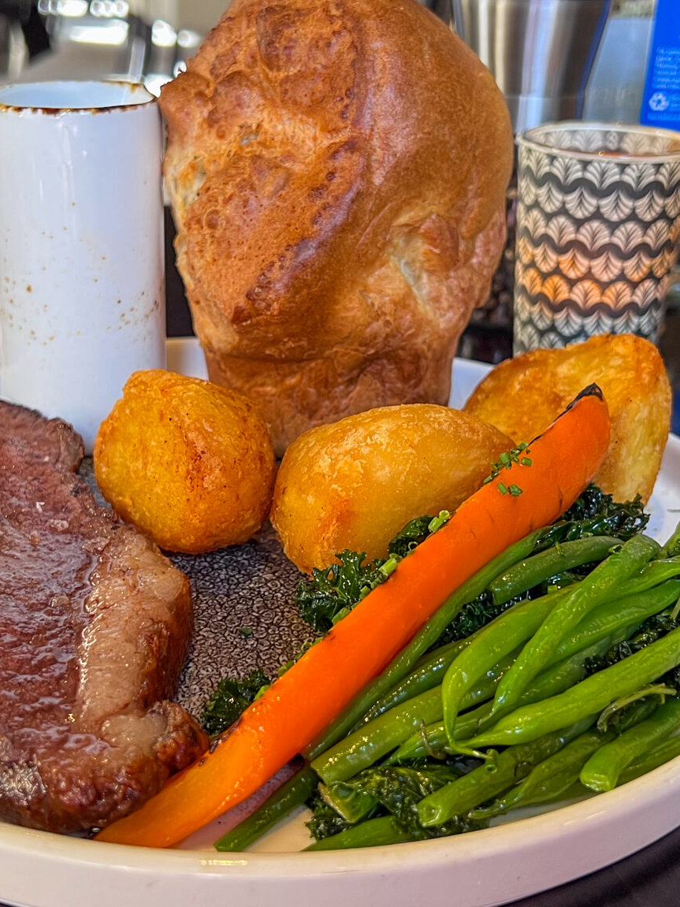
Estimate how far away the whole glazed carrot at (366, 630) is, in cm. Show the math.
Endpoints: (134, 846), (608, 414)
True span: about 12.8 cm
Span in the image = sqrt((608 - 134)^2 + (846 - 414)^2) = 641 px
Focal length: about 1060 px
Depth = focal length * true span / span in the image = 1060 * 12.8 / 641 = 21.2 cm
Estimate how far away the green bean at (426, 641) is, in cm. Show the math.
Endpoints: (306, 755), (537, 529)
True span: about 6.7 cm
Span in the image = sqrt((537 - 306)^2 + (755 - 529)^2) = 323 px
Depth = focal length * true span / span in the image = 1060 * 6.7 / 323 = 22.0 cm
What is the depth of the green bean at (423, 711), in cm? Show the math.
Endpoints: (316, 772), (511, 660)
True span: about 4.2 cm
Span in the image = sqrt((511 - 316)^2 + (772 - 660)^2) = 225 px
Depth = focal length * true span / span in the image = 1060 * 4.2 / 225 = 19.8 cm
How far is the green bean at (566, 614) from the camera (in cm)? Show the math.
Endpoints: (653, 539), (493, 706)
True span: about 4.5 cm
Span in the image = sqrt((653 - 493)^2 + (706 - 539)^2) = 231 px
Depth = focal length * true span / span in the image = 1060 * 4.5 / 231 = 20.6 cm
